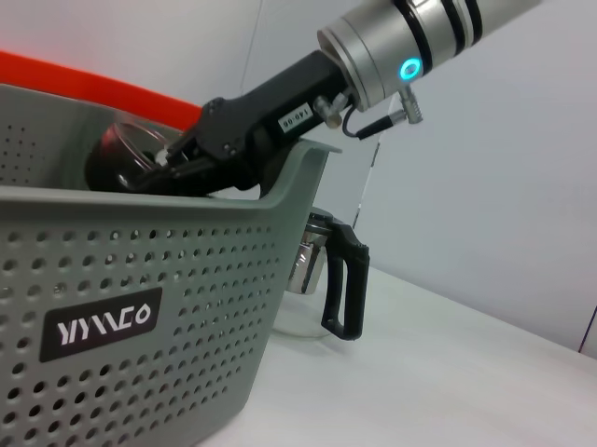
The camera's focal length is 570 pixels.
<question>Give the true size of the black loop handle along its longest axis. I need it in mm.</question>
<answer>109 mm.</answer>
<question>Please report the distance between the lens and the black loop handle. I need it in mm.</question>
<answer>531 mm.</answer>
